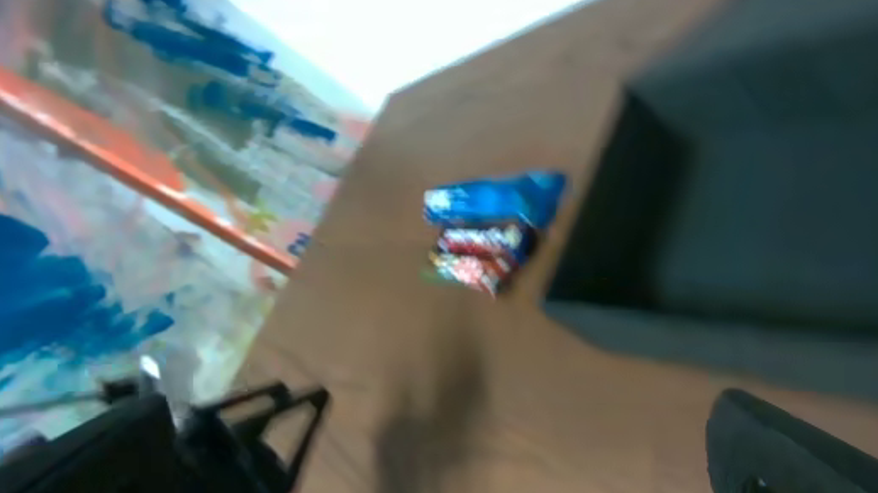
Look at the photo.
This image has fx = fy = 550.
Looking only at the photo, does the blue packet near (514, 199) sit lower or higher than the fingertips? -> higher
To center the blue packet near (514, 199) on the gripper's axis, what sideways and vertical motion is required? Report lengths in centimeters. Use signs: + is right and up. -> 7.3, -11.2
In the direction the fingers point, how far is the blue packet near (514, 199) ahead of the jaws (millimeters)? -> 407
